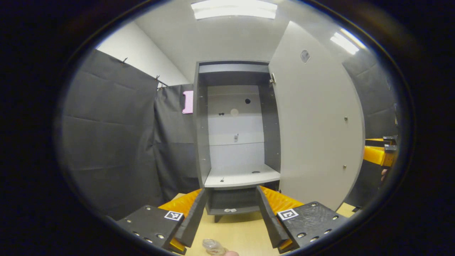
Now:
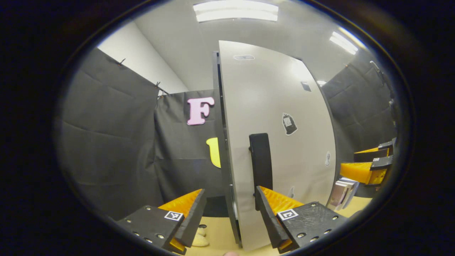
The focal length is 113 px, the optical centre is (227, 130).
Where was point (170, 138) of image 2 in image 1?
[167, 125]
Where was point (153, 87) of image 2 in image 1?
[153, 80]
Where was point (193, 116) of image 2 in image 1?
[188, 106]
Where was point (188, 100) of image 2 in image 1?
[184, 92]
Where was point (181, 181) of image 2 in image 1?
[175, 161]
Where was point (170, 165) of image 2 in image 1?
[167, 147]
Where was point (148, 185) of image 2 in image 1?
[147, 165]
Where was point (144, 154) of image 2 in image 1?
[145, 139]
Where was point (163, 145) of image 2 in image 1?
[161, 131]
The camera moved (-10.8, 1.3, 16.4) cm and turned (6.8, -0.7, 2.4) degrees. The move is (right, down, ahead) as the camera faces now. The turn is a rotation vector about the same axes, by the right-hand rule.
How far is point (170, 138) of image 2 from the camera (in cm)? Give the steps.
Match in image 1: (167, 125)
Lens distortion: too large to triangulate
Depth by eye ≈ 97.9 cm
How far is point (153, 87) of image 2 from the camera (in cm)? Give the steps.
Match in image 1: (153, 80)
Lens distortion: too large to triangulate
Depth by eye ≈ 113.7 cm
